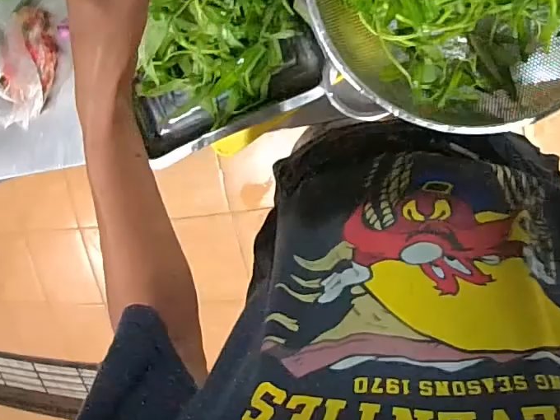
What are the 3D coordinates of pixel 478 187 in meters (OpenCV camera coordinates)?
(0.167, -0.016, 0.407)

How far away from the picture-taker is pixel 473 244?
0.34 m

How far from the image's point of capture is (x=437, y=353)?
0.820ft

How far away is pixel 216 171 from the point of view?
1.51 meters

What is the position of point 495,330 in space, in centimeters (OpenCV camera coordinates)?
(11.6, 7.2, 26.0)

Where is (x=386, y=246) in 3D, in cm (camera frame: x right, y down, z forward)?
(7.2, 2.6, 34.3)

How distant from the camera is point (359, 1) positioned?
0.45 metres

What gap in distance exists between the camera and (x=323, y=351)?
26.2cm

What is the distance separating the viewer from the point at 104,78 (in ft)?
0.97

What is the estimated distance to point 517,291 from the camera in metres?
0.29

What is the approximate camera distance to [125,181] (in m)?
0.34

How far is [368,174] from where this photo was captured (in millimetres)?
434
